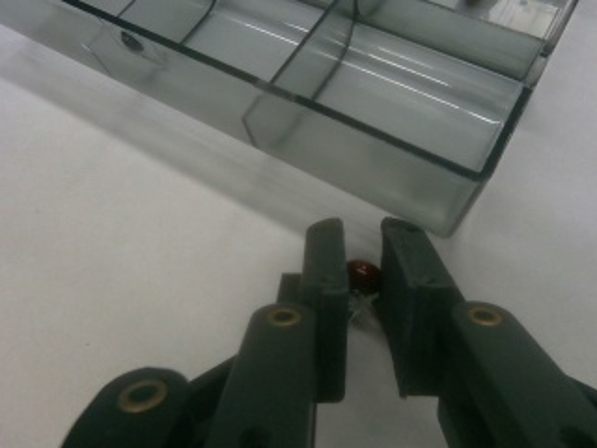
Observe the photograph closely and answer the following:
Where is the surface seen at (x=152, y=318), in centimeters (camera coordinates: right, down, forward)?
(-4.2, 2.7, 11.9)

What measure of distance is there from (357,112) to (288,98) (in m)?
0.05

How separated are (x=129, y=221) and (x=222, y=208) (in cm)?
3.0

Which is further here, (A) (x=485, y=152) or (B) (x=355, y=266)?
(A) (x=485, y=152)

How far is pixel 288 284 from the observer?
3.43 inches

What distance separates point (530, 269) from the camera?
109mm

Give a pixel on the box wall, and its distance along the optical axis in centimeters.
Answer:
(370, 176), 9.7 centimeters

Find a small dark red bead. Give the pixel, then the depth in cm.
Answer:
(362, 273), 9.5 cm

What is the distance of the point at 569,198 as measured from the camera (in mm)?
115

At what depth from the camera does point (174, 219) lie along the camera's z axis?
0.13m

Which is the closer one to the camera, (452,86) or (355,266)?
(355,266)

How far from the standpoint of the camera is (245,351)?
62 millimetres

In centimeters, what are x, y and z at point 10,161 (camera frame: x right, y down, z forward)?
(-10.0, -2.2, 14.7)

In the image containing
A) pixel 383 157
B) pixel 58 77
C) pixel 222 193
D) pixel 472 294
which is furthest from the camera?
pixel 58 77

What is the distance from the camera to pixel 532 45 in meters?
0.11

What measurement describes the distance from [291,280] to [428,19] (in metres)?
0.09

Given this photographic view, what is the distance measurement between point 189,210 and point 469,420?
9.8cm

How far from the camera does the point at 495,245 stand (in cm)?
11.3

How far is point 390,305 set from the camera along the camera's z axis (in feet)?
0.28
